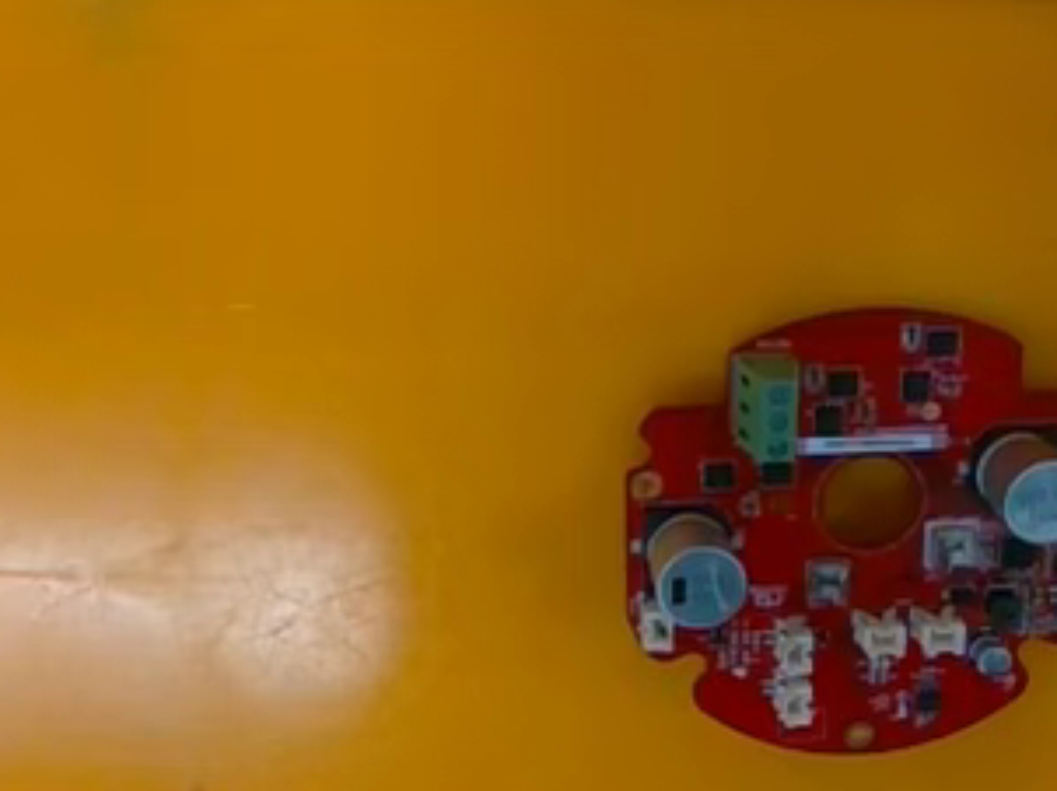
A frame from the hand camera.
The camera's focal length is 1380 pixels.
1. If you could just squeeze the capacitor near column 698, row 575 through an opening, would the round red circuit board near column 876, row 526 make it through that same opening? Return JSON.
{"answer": "no"}
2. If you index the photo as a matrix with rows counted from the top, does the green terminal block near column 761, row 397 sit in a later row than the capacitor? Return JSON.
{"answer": "no"}
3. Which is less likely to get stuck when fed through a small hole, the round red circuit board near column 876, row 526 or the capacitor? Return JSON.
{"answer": "the capacitor"}
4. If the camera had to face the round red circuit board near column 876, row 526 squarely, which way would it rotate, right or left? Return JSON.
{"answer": "right"}
